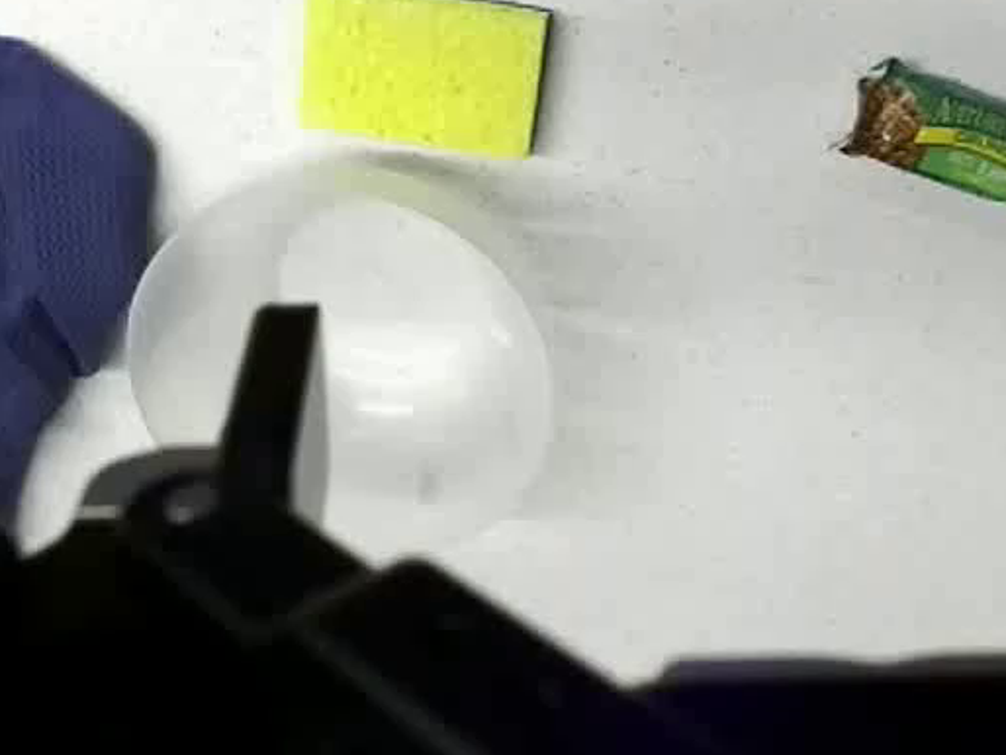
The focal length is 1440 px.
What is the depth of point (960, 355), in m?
0.689
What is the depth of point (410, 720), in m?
0.086
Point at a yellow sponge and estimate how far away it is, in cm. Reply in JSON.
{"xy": [423, 63], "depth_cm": 66.0}
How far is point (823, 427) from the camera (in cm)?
71.6
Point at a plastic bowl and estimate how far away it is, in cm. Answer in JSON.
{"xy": [337, 233], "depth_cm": 71.6}
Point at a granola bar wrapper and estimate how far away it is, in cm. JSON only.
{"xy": [946, 132], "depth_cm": 64.5}
